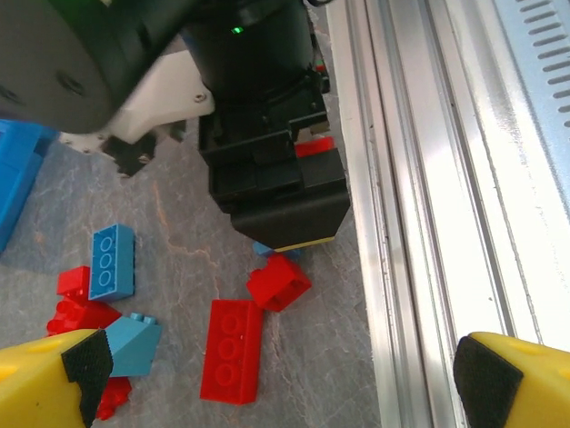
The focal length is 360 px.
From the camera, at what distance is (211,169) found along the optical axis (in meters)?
0.167

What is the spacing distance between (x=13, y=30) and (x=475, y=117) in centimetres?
25.6

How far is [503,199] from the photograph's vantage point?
220mm

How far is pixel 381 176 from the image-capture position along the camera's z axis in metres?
0.260

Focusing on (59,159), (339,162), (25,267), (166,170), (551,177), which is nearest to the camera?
(339,162)

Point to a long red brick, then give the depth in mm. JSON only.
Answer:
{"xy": [233, 350], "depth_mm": 235}

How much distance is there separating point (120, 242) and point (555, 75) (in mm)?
350

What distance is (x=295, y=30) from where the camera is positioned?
14.8cm

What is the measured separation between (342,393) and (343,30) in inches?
11.58

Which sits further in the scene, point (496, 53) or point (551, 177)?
point (496, 53)

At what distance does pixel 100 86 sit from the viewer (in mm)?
76

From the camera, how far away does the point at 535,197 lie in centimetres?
21.3

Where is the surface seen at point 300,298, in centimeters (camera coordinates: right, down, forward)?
(1.1, 5.9, 25.0)

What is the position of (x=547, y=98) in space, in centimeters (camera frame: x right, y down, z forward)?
(16.8, -7.4, 23.0)

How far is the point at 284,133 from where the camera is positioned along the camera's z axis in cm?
15.2

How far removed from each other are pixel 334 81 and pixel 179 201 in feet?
0.571

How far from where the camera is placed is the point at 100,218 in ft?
1.204

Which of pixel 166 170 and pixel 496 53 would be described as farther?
pixel 166 170
